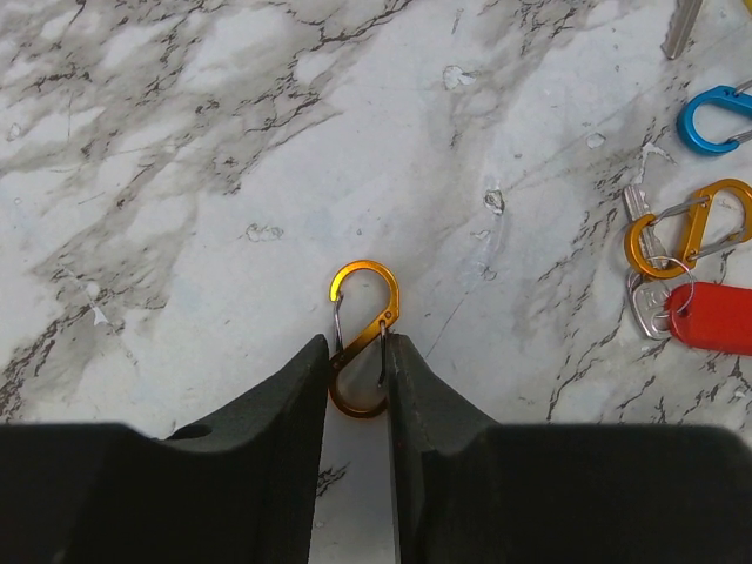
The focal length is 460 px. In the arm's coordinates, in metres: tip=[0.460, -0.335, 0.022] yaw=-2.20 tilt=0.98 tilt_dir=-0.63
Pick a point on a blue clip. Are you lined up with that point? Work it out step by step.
Blue clip: pixel (732, 99)
Spot straight below the gripper: (358, 345)
Gap right in the picture ≈ 0.127 m
Gap up in the picture ≈ 0.082 m
Picture right, in the arm's axes = (cos(yaw), sin(yaw)) = (cos(-2.20), sin(-2.20)) = (-0.589, -0.808)
Picture up, in the arm's axes = (-sin(yaw), cos(yaw)) = (0.808, -0.589)
Move = gap right × picture right + gap up × picture up = 0.127 × (-0.589, -0.808) + 0.082 × (0.808, -0.589) = (-0.009, -0.151) m
Target = tip + move = (0.460, -0.335) + (-0.009, -0.151) = (0.451, -0.486) m
Length of the move = √((-0.009)² + (-0.151)²) = 0.151 m
Lined up (within 0.02 m)? 0.151 ≥ 0.02, so no
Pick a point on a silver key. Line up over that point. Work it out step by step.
Silver key: pixel (687, 20)
Spot straight below the gripper: (358, 345)
Gap right in the picture ≈ 0.116 m
Gap up in the picture ≈ 0.112 m
Picture right, in the arm's axes = (cos(yaw), sin(yaw)) = (cos(-2.20), sin(-2.20)) = (-0.589, -0.808)
Picture up, in the arm's axes = (-sin(yaw), cos(yaw)) = (0.808, -0.589)
Move = gap right × picture right + gap up × picture up = 0.116 × (-0.589, -0.808) + 0.112 × (0.808, -0.589) = (0.022, -0.160) m
Target = tip + move = (0.460, -0.335) + (0.022, -0.160) = (0.482, -0.495) m
Length of the move = √(0.022² + (-0.160)²) = 0.162 m
Lined up before moving (within 0.02 m)? 0.162 ≥ 0.02, so no
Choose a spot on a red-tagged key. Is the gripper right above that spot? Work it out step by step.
Red-tagged key: pixel (717, 320)
Spot straight below the gripper: (358, 345)
Gap right in the picture ≈ 0.119 m
Gap up in the picture ≈ 0.007 m
Picture right, in the arm's axes = (cos(yaw), sin(yaw)) = (cos(-2.20), sin(-2.20)) = (-0.589, -0.808)
Picture up, in the arm's axes = (-sin(yaw), cos(yaw)) = (0.808, -0.589)
Move = gap right × picture right + gap up × picture up = 0.119 × (-0.589, -0.808) + 0.007 × (0.808, -0.589) = (-0.064, -0.100) m
Target = tip + move = (0.460, -0.335) + (-0.064, -0.100) = (0.396, -0.435) m
Length of the move = √((-0.064)² + (-0.100)²) = 0.119 m
Lined up (within 0.02 m)? 0.119 ≥ 0.02, so no
